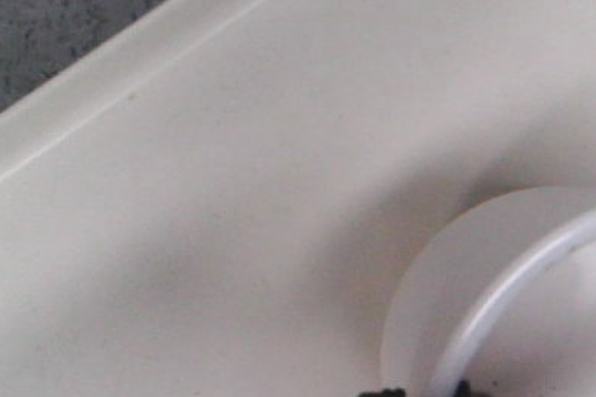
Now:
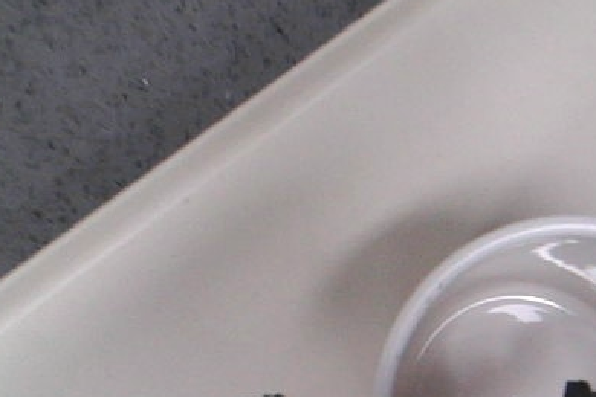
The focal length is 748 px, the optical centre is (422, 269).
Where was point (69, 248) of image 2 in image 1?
out of view
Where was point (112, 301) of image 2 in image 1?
[38, 220]
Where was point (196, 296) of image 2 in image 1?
[143, 218]
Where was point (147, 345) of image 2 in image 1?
[82, 276]
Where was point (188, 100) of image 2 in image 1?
out of view
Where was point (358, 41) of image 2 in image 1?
out of view
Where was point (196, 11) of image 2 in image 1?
out of view
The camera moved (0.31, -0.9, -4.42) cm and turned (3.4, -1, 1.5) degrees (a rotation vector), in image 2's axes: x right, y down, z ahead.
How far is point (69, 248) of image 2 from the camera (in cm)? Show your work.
Same point in image 1: out of view, so can't triangulate
Estimated depth: about 24.2 cm
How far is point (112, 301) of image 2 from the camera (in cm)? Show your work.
Same point in image 1: (38, 220)
Lens distortion: small
With the camera's turn undone = (38, 220) rotated by (-3.4, 1, -1.5) degrees = (54, 274)
Shift in x = 54 - 112 = -58 px
Pixels from centre = 54 - 422 = -368 px
Depth = (focal length * move right - pixels from centre * move ahead) / shift = (748 * 0.31 - (-368) * (-4.42)) / (-58) = (231.88 - 1626.56) / (-58) = -1394.68 / (-58) = 24.0 cm
